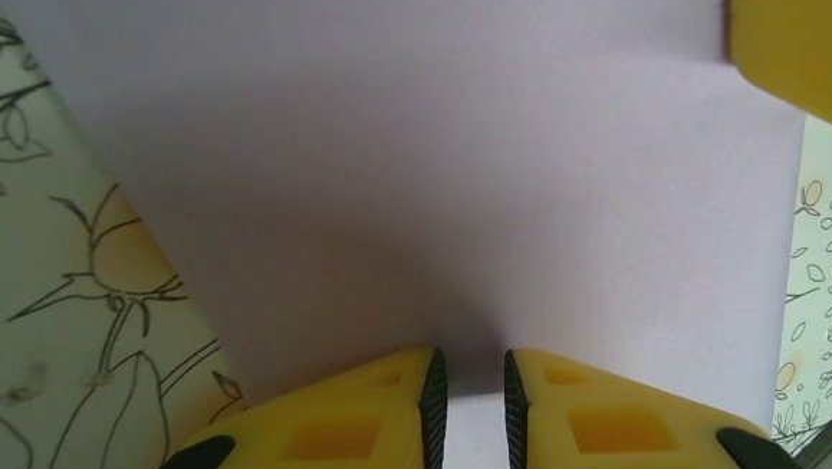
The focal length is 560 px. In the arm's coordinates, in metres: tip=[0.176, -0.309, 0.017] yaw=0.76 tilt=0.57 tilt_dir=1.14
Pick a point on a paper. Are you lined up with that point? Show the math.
Paper: pixel (400, 76)
Spot straight below the gripper: (473, 370)
Gap right in the image ~ -0.012 m
Gap up in the image ~ 0.050 m
Image right, in the arm's axes = (cos(yaw), sin(yaw)) = (cos(0.76), sin(0.76)) = (0.725, 0.689)
Image up, in the arm's axes = (-sin(yaw), cos(yaw)) = (-0.689, 0.725)
Move = gap right * image right + gap up * image up = -0.012 * (0.725, 0.689) + 0.050 * (-0.689, 0.725) = (-0.043, 0.028) m
New position = tip + move = (0.176, -0.309) + (-0.043, 0.028) = (0.133, -0.281) m
Distance to move = sqrt((-0.043)**2 + 0.028**2) = 0.051 m
Lined up (within 0.02 m)? 0.051 >= 0.02, so no
